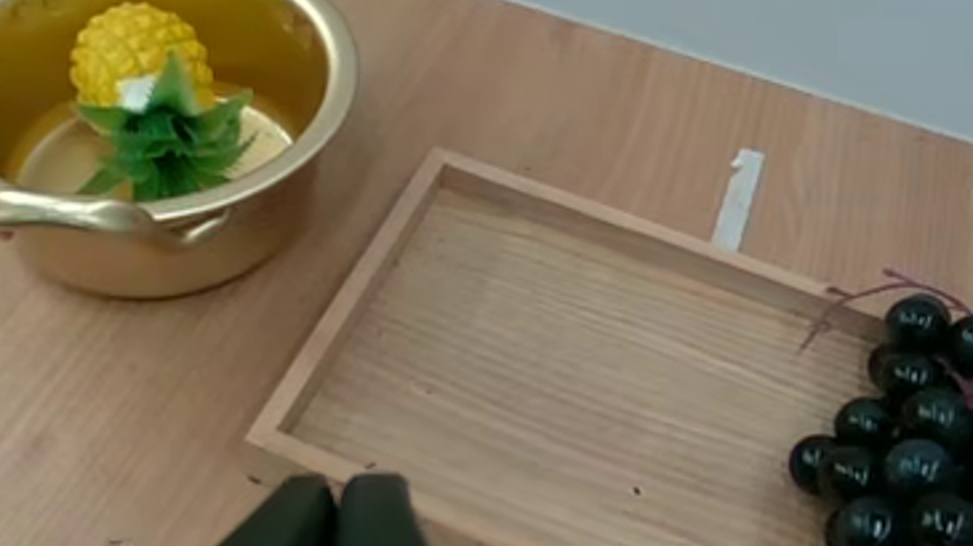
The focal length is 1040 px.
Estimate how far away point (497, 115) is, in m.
0.498
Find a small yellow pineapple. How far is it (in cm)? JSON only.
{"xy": [129, 43], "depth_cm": 41.7}
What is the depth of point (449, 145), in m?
0.482
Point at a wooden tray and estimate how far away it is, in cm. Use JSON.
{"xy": [587, 384], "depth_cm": 38.8}
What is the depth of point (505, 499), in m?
0.354
